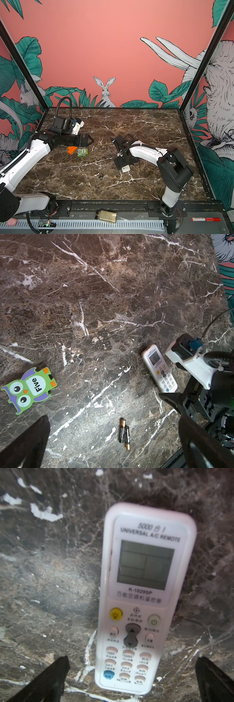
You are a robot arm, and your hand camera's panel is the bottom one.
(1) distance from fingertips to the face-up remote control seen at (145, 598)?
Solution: 4.7 centimeters
